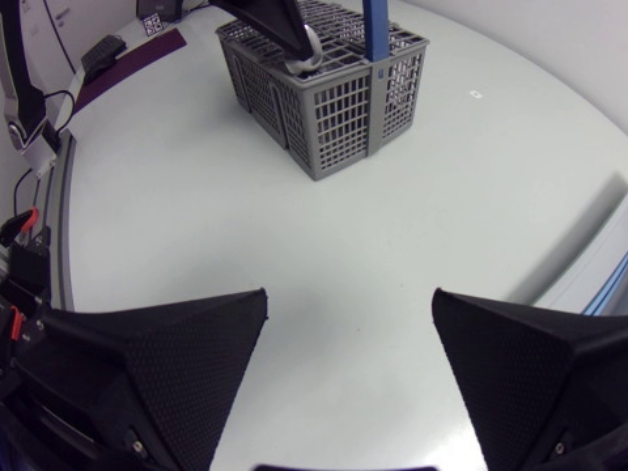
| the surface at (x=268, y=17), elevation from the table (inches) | 6.8 |
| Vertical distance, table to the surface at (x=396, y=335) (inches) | 0.0 |
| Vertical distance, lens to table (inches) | 9.3 |
